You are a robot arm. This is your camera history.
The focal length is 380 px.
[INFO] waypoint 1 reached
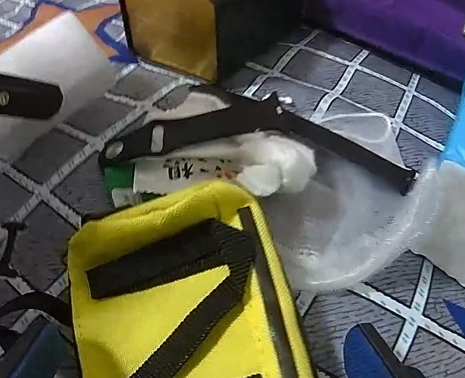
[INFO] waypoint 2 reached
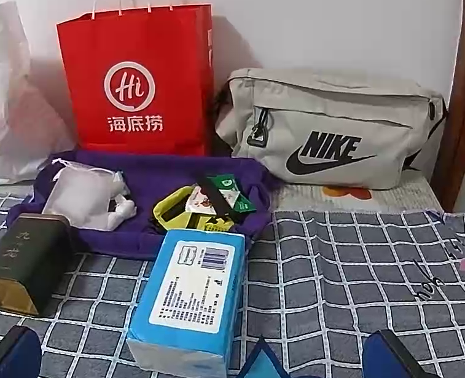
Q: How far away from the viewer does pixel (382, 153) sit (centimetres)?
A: 57.7cm.
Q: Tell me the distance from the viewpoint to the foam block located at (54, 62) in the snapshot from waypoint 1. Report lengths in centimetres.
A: 17.3cm.
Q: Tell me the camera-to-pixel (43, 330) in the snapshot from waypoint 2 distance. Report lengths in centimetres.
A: 36.2cm.
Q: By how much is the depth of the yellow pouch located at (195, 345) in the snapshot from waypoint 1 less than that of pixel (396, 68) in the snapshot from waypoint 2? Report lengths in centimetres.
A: 54.3cm.
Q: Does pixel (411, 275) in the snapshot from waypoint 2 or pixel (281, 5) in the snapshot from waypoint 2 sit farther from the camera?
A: Pixel (281, 5) in the snapshot from waypoint 2.
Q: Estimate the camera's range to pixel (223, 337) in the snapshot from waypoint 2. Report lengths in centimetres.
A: 30.9cm.
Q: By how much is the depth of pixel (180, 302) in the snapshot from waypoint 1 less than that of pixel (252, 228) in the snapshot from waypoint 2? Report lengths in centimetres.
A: 34.9cm.
